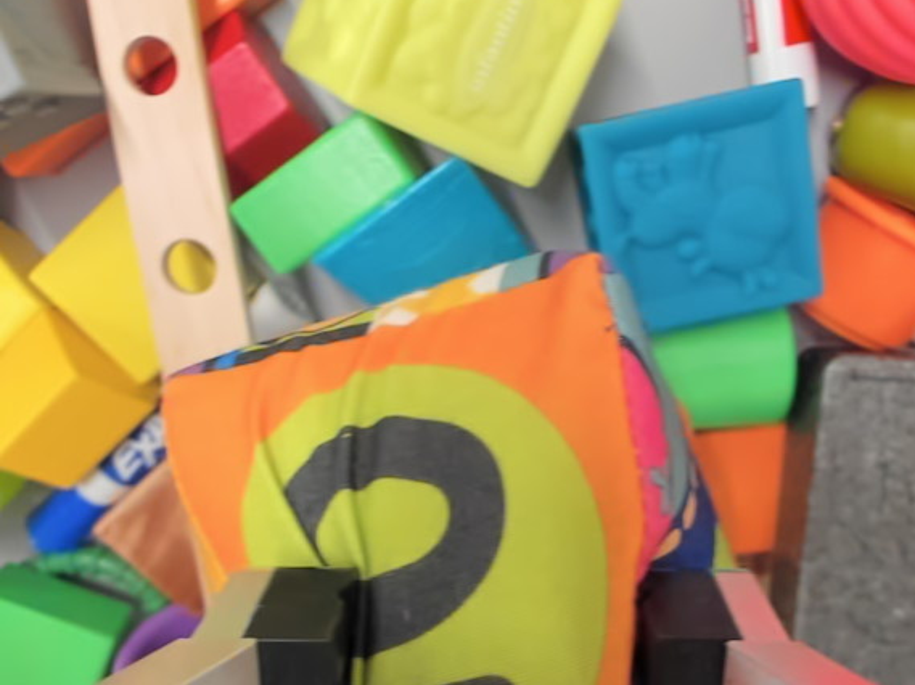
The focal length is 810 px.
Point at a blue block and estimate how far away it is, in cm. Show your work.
Location: (698, 187)
Opposite edges: (589, 234), (814, 186)
Size in the image = sqrt((814 - 589)^2 + (234 - 186)^2) = 230 px
Physical size: about 5.7 cm
Distance from the camera = focal length * physical size / size in the image = 810 * 5.7 / 230 = 20.1 cm
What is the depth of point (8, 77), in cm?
17.7
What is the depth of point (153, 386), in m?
0.255
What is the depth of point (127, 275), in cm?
23.9
